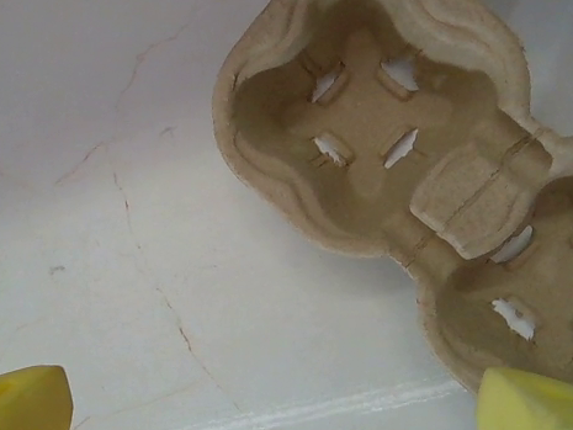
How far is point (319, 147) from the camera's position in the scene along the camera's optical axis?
22.6cm

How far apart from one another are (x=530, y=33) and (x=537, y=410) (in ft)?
0.593

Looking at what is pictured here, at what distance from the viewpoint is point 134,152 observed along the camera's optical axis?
0.249m

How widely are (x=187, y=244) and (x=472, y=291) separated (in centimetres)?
13.7

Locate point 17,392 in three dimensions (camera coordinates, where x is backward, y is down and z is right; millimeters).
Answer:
(-77, 29, -44)

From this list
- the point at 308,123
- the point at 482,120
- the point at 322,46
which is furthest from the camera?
the point at 308,123

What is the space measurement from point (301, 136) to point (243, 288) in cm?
8.0

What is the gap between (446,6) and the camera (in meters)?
0.173

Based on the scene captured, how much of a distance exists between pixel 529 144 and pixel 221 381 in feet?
0.585

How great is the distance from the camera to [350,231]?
19.0cm

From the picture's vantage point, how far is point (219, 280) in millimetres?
244

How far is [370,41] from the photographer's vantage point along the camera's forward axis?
0.712 feet

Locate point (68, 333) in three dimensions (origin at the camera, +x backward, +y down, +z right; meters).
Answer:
(-0.265, 0.066, -0.122)

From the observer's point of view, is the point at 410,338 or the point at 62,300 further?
the point at 62,300

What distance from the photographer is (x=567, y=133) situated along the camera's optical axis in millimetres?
207

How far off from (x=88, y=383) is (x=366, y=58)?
0.739ft

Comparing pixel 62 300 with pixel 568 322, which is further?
pixel 62 300

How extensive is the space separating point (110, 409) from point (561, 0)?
0.966 feet

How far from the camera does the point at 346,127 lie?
0.735ft

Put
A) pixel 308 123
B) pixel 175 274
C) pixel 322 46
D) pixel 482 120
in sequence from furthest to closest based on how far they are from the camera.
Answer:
pixel 175 274 → pixel 308 123 → pixel 322 46 → pixel 482 120

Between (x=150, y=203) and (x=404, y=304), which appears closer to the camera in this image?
(x=404, y=304)

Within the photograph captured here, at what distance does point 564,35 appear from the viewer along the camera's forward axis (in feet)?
0.671

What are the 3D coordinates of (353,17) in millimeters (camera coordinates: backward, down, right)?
(-206, -83, 28)
